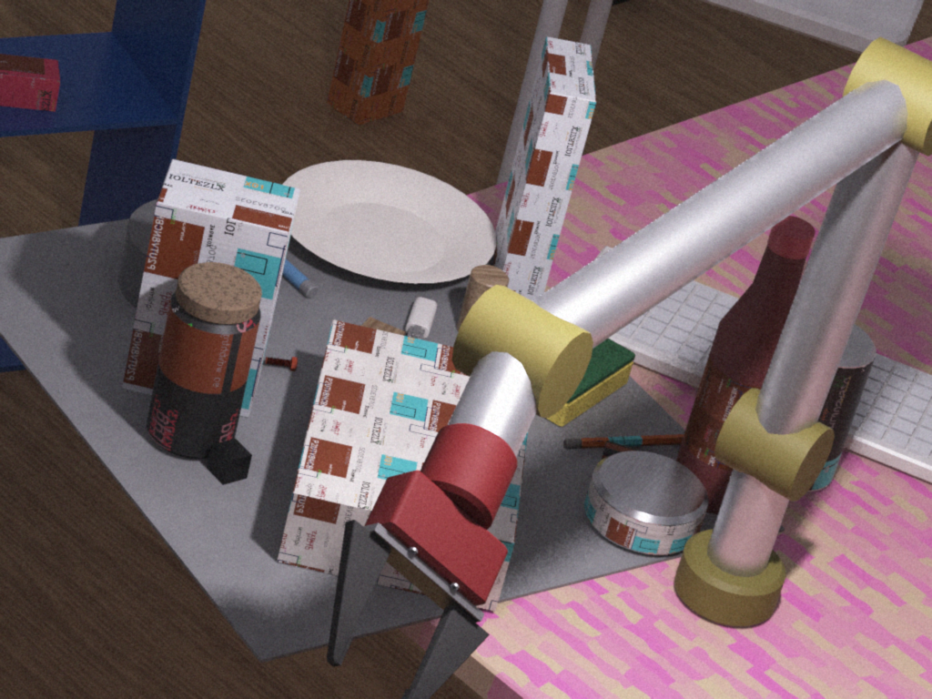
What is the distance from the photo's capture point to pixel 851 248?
1.968 metres

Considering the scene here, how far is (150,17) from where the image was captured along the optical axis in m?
3.327

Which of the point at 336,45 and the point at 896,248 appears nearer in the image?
the point at 896,248

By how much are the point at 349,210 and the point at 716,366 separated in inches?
16.31

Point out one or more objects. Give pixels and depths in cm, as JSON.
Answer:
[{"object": "can", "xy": [645, 502], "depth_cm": 214.4}, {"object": "jar", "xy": [204, 359], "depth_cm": 207.7}]

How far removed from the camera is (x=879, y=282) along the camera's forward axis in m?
2.548

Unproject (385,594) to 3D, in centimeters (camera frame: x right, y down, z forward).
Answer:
(-5.4, 16.6, 205.1)

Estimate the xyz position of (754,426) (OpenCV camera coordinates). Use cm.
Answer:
(19.4, 5.2, 204.2)

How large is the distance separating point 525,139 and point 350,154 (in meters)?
1.595

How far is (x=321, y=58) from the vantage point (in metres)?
4.152

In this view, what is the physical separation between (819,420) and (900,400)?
6.43 inches

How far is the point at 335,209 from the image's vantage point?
2.443 m

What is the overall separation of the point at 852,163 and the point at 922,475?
0.481 m

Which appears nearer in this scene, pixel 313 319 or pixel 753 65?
pixel 313 319

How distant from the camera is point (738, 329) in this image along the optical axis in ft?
7.021

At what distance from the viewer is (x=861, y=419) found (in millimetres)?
2329

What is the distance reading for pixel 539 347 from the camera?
1.722m

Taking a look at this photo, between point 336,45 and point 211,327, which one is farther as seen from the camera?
point 336,45
